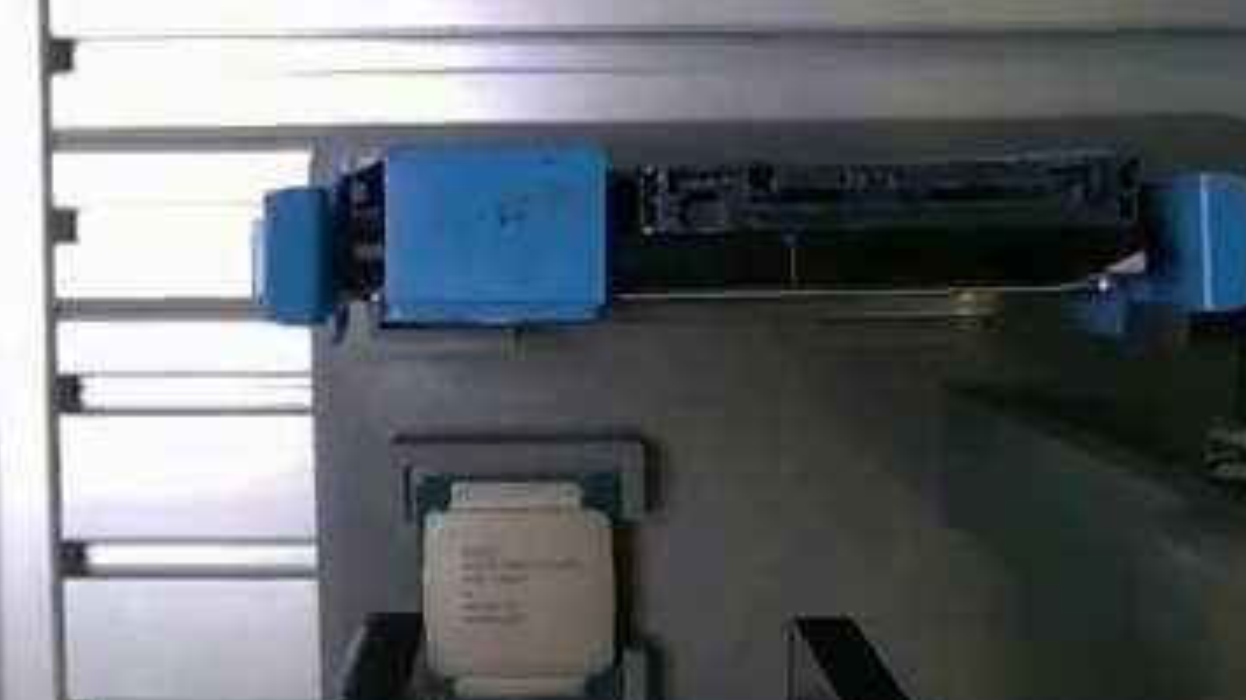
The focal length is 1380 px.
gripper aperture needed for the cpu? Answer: 0.043 meters
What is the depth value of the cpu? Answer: 0.301 meters
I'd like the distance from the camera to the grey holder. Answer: 0.313 meters
